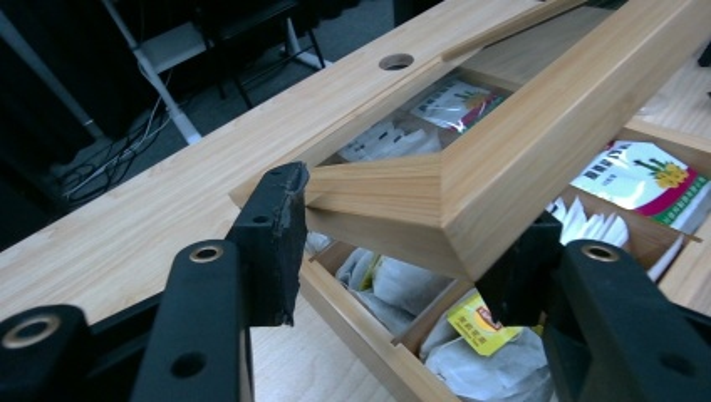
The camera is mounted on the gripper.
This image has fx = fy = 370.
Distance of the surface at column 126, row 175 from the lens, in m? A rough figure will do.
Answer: 1.65 m.
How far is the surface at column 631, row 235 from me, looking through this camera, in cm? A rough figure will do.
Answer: 19 cm.
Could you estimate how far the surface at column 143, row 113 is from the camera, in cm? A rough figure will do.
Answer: 201 cm.
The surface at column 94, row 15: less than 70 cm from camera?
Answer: Nope.
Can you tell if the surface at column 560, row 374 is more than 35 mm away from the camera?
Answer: Yep.
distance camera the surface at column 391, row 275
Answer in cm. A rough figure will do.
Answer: 21 cm.
